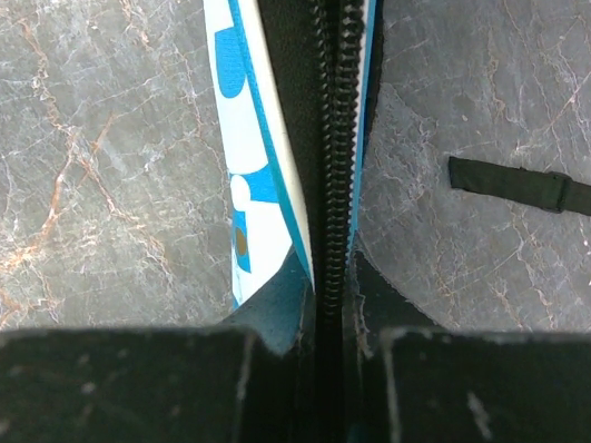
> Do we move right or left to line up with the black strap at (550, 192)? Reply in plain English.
Relative to my fingers, the black strap at (550, 192) is on my right.
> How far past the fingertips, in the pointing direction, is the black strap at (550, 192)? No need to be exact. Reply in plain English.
Along the gripper's pointing direction, the black strap at (550, 192) lies ahead of the fingertips by 95 millimeters.
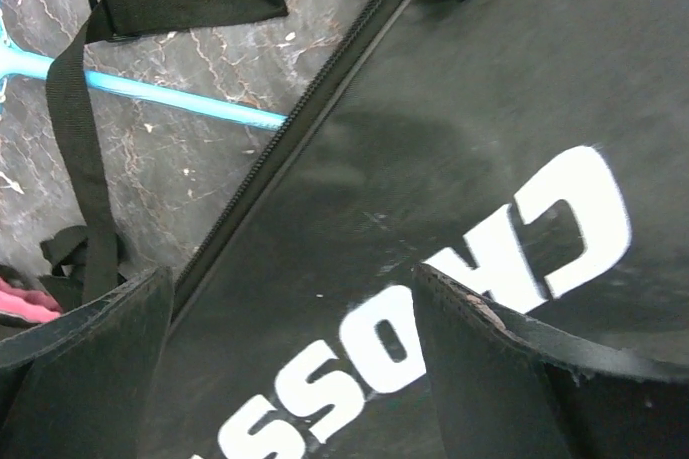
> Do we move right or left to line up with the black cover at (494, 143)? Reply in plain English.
Relative to my fingers, the black cover at (494, 143) is on my right.
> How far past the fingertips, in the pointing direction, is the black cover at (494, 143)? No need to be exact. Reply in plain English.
Along the gripper's pointing direction, the black cover at (494, 143) lies ahead of the fingertips by 39 millimeters.
